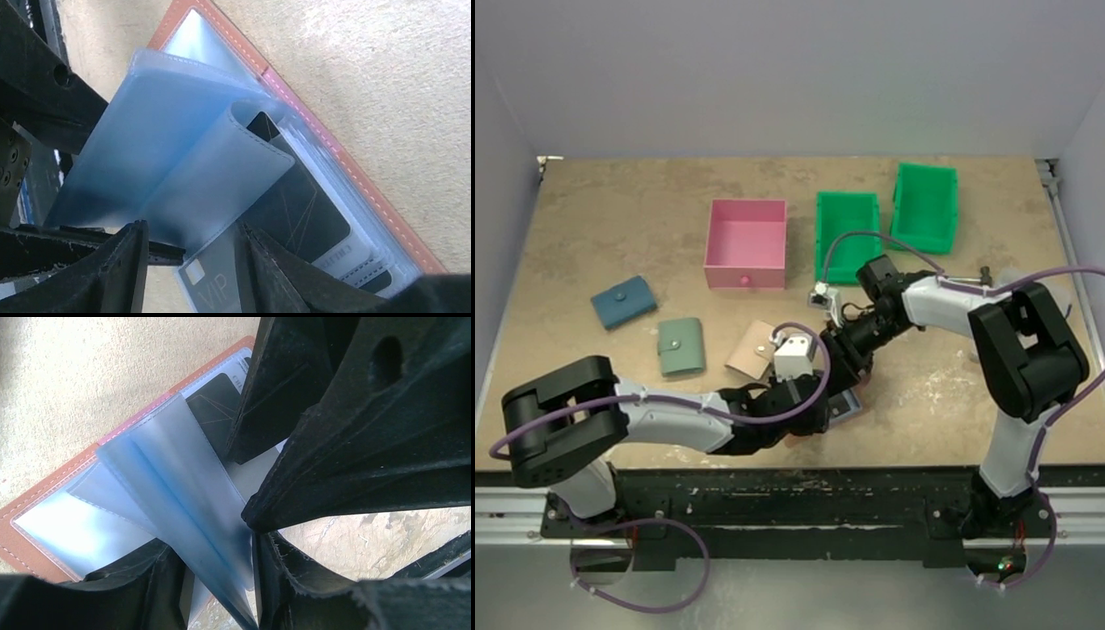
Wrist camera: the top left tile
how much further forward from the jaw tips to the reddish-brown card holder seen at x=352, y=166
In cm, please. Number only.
1.4
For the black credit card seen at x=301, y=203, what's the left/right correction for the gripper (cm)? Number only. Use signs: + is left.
-3.8
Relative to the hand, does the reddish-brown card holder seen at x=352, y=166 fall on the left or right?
right
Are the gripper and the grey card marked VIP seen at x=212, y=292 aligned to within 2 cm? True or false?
False
